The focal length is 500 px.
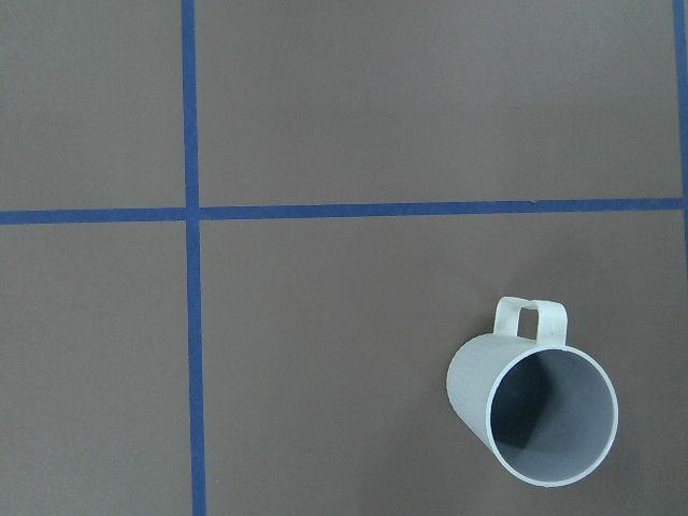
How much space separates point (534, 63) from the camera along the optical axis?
0.402m

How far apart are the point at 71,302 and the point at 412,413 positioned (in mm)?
270

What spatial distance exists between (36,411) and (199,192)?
0.658ft

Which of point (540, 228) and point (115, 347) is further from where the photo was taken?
point (540, 228)

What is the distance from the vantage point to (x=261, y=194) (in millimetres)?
383

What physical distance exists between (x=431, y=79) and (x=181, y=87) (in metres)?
0.194

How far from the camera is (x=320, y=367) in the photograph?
38.4 cm

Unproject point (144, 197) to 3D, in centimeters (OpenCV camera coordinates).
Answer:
(-15.0, -4.8, 37.6)

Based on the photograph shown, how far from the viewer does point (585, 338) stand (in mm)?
400

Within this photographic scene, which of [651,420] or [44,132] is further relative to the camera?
[651,420]

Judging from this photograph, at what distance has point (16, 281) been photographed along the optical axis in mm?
368

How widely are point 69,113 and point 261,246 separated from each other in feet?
0.572

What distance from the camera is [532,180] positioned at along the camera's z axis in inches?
15.74

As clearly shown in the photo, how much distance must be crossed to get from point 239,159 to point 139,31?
123 millimetres

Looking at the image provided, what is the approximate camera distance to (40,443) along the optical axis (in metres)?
0.367

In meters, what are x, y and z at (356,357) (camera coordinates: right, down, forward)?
(0.009, 0.074, 0.386)

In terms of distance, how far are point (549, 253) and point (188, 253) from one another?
0.927 ft

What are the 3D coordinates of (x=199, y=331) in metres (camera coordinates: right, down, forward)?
(-0.109, 0.053, 0.377)

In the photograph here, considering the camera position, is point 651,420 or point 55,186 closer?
point 55,186

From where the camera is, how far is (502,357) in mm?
311

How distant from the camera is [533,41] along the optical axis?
40.2cm
